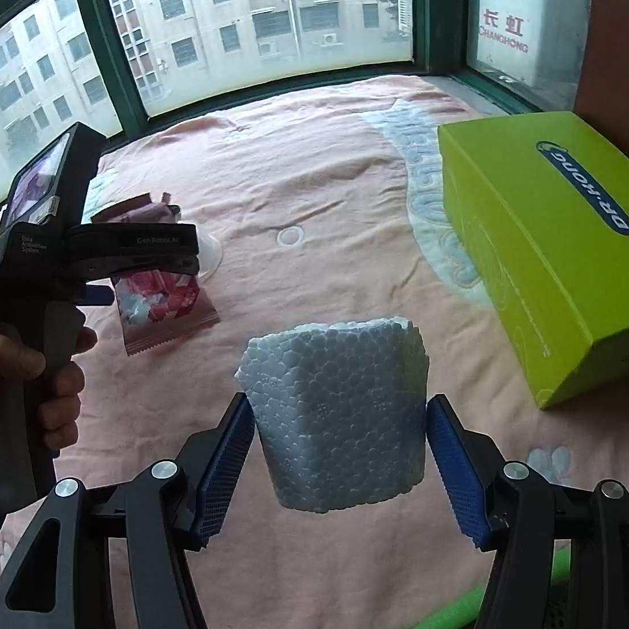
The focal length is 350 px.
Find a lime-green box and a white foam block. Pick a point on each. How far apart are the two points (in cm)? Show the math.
Lime-green box: at (566, 250), depth ≈ 15.3 cm
White foam block: at (337, 411), depth ≈ 10.2 cm
Offset across the image ≈ 13.2 cm
Depth offset = 15.3 − 10.2 = 5.1 cm
Distance = √(offset across the image² + depth offset²) = √(13.2² + 5.1²) = 14.2 cm
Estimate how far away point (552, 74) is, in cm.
56.0
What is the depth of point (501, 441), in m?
0.185
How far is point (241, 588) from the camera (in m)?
0.148
